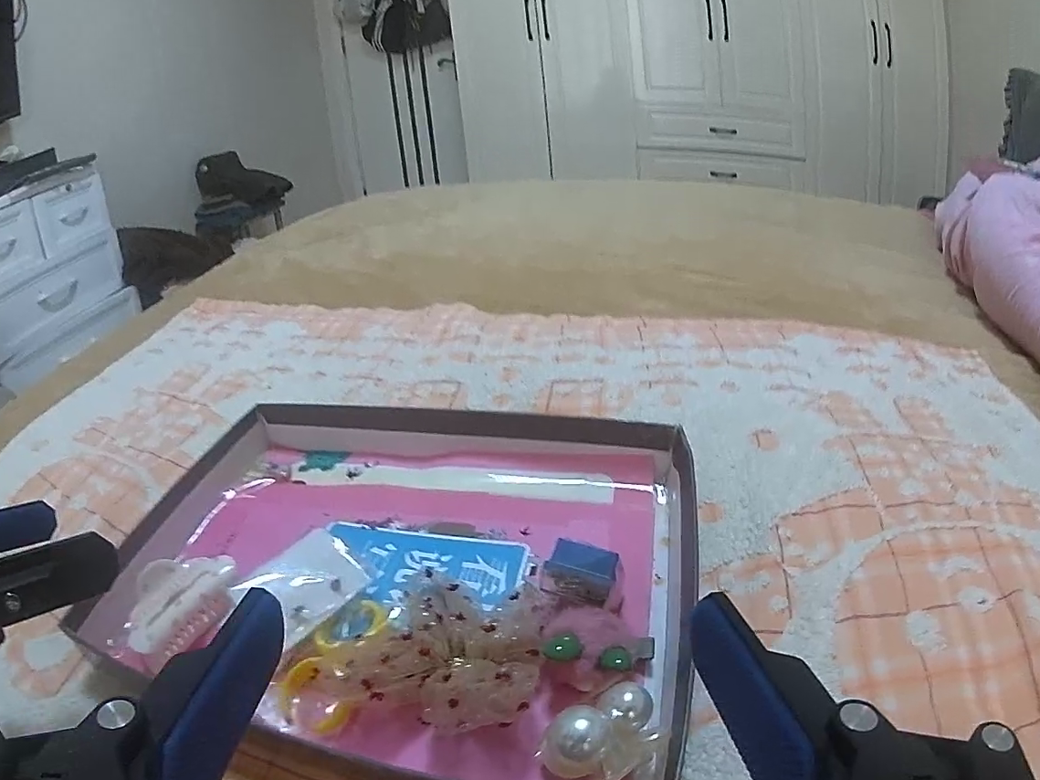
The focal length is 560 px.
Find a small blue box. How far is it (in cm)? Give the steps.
Position in the image: (583, 566)
Edges: (544, 561), (617, 585)
Span in pixels = √((617 - 544)² + (585 - 561)²) = 77 px
True span ≈ 3.3 cm
Distance = focal length × true span / span in pixels = 560 × 3.3 / 77 = 24.0 cm
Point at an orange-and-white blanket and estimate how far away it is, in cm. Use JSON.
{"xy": [902, 579], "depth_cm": 23.7}
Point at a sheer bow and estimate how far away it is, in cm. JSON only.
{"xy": [465, 660], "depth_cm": 21.1}
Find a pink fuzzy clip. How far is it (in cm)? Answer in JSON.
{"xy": [588, 648], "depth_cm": 21.1}
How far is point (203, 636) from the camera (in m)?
0.25
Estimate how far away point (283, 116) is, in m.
2.47
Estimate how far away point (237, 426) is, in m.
0.38
